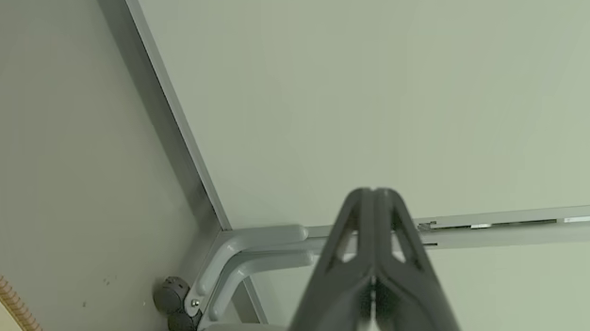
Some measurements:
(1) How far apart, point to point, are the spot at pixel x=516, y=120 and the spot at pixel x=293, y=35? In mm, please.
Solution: 387 mm or so.
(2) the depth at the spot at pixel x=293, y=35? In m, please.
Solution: Around 0.729 m.
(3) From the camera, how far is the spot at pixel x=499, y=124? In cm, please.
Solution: It's roughly 73.2 cm from the lens.
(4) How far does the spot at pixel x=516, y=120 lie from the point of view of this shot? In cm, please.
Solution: Estimated at 72.2 cm.
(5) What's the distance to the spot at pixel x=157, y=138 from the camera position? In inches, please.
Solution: About 35.9 in.
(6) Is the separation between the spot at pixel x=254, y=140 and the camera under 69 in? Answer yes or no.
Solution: Yes.
